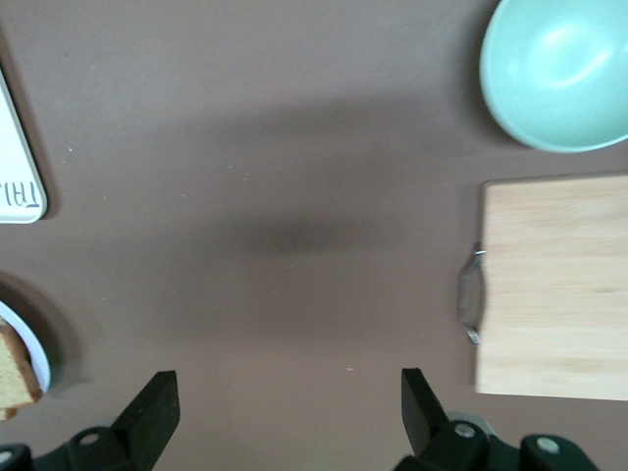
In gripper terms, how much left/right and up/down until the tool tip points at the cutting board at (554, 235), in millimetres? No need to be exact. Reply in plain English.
Needs 225 mm right and 41 mm up to point at the cutting board at (554, 235).
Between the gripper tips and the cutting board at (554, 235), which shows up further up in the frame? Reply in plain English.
The cutting board at (554, 235) is further up in the frame.
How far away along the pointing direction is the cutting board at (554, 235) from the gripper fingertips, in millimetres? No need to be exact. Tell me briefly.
Approx. 176 mm.
